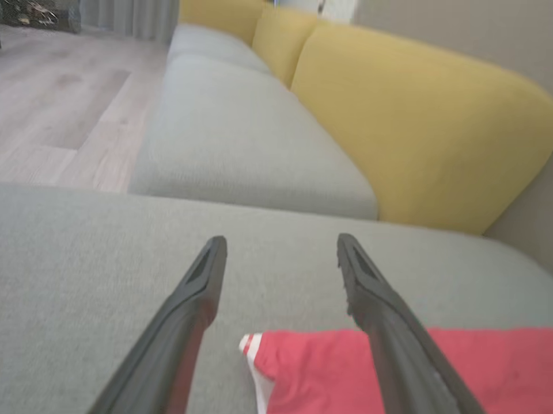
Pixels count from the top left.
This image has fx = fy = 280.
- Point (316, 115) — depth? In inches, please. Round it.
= 46
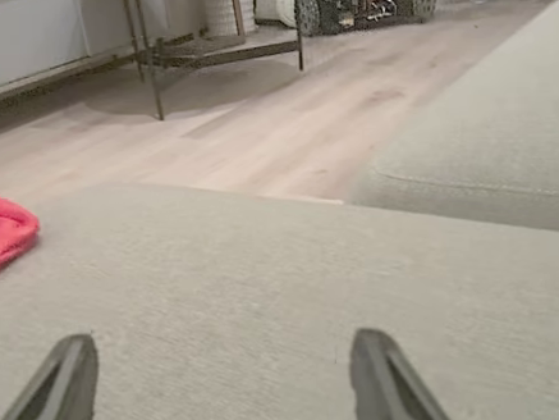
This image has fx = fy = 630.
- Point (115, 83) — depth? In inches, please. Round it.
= 113
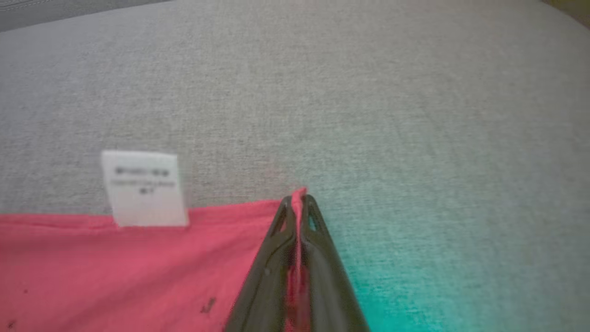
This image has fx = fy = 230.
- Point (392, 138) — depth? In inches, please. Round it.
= 5
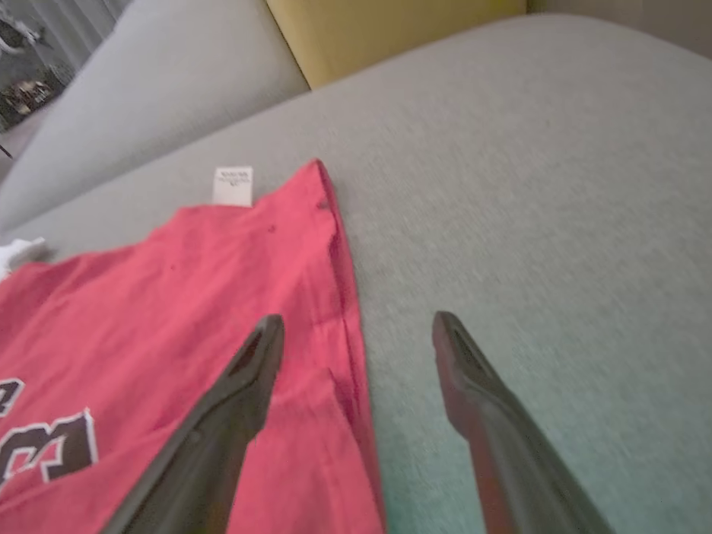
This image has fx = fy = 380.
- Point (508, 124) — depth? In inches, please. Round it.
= 10
